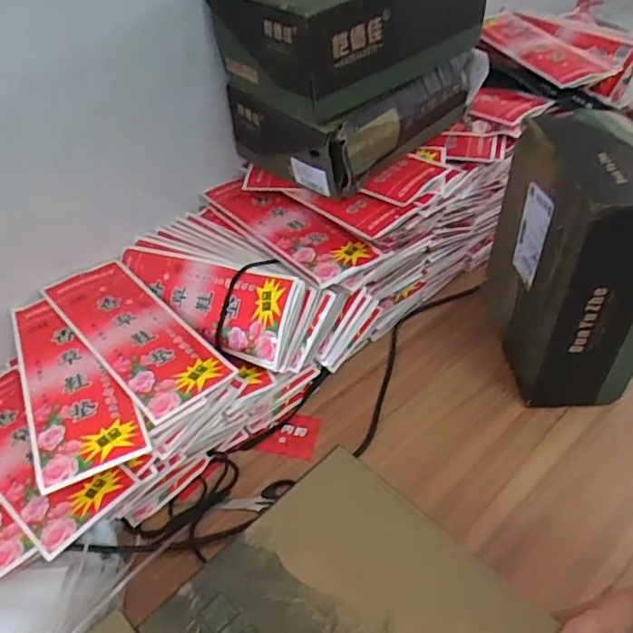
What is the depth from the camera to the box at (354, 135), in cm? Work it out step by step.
Opposite edges: (230, 114), (487, 76)
True size across the view ~ 39.3 cm
Size in pixels = sqrt((487 - 230)**2 + (114 - 76)**2) = 260 px
Focal length ~ 580 px
Depth = focal length * true size / size in pixels = 580 * 39.3 / 260 = 87.7 cm
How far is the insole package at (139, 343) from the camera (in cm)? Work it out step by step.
Opposite edges: (84, 271), (196, 400)
True size across the view ~ 22.2 cm
Size in pixels = sqrt((196 - 84)**2 + (400 - 271)**2) = 171 px
Depth = focal length * true size / size in pixels = 580 * 22.2 / 171 = 75.3 cm
